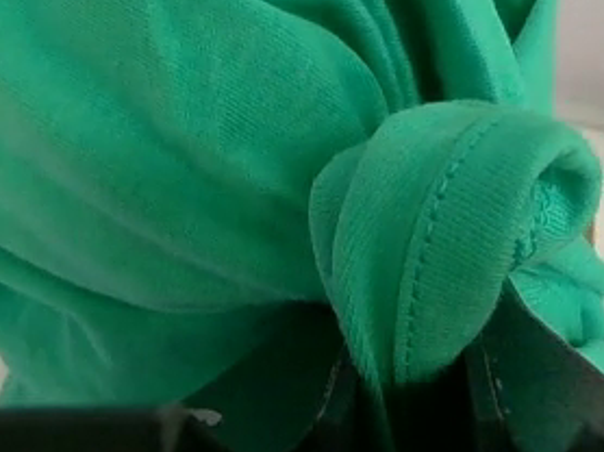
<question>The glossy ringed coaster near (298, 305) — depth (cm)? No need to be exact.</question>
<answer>The camera can't see the glossy ringed coaster from here.</answer>
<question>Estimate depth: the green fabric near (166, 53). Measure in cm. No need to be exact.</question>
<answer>10 centimetres</answer>
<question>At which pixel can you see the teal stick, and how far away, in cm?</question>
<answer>I can't tell, because I don't see any teal stick.</answer>
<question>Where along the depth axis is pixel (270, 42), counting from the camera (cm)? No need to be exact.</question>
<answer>10 centimetres</answer>
